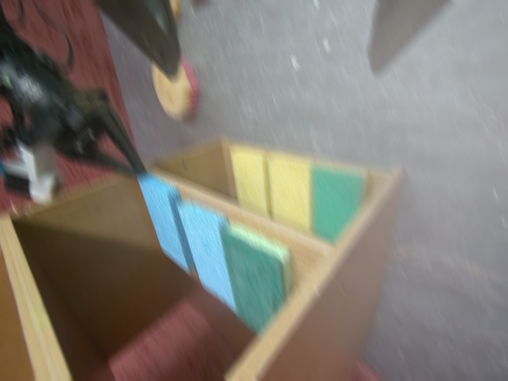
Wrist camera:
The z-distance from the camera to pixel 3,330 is 289 millimetres.
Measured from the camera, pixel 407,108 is 241 millimetres away.
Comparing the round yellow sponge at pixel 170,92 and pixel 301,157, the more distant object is the round yellow sponge at pixel 170,92.
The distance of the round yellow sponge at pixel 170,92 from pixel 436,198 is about 467 millimetres.
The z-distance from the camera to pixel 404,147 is 255 millimetres.
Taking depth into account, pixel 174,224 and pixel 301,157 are 197 millimetres apart.
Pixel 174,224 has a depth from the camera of 311 millimetres.
